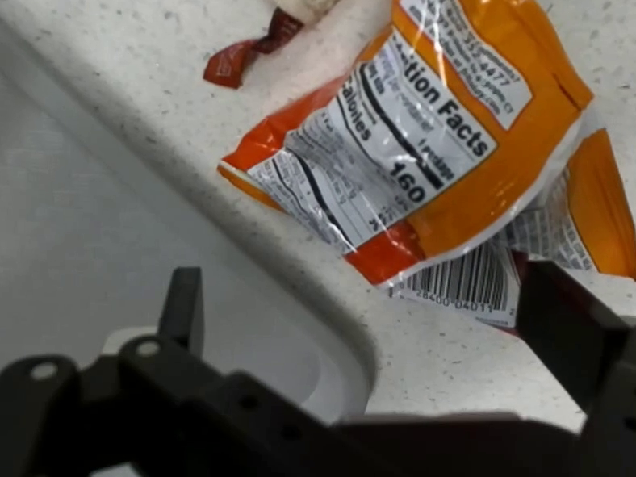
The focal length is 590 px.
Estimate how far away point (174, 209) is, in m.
0.220
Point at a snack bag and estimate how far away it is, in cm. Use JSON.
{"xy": [444, 145], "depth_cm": 13.8}
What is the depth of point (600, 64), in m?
0.189
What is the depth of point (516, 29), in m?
0.130
